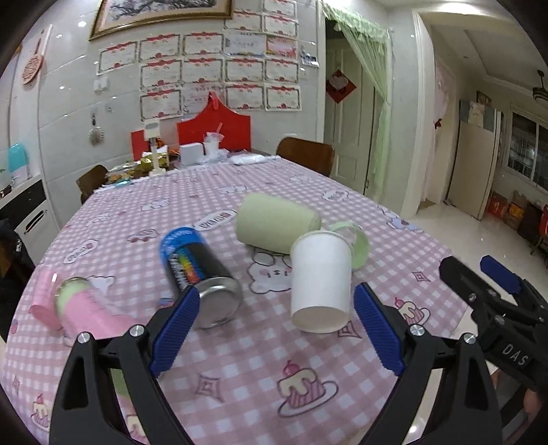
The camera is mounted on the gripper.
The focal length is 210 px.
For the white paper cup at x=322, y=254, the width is 0.056m.
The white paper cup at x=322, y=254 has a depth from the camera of 0.200m.
